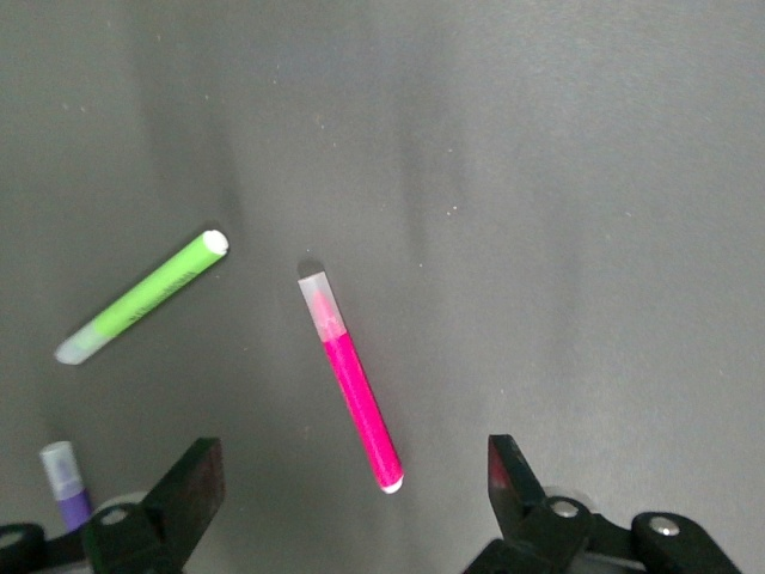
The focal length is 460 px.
Input: On a centred gripper, which side is a bumper pad against the green marker at (208, 248) least needed, right or left? Return JSON.
Output: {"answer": "right"}
Input: Suppose a robot must pull the green marker at (208, 248), not push it, so it ends up further off-centre in the image. Which side of the green marker at (208, 248) should the gripper hold, left or right? Return JSON.
Output: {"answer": "left"}
